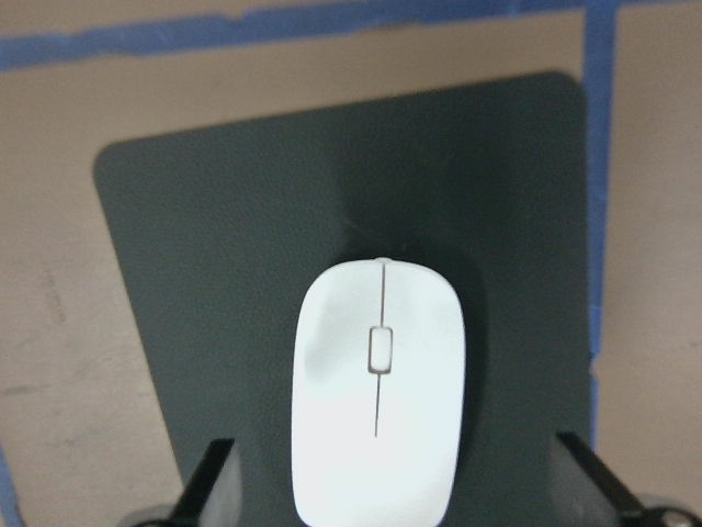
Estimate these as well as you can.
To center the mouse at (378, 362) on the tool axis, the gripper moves 0.1 inches to the left and 1.0 inches up.
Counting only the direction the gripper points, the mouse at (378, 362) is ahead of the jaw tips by 0.4 inches.
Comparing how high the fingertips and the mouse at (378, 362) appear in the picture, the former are lower.
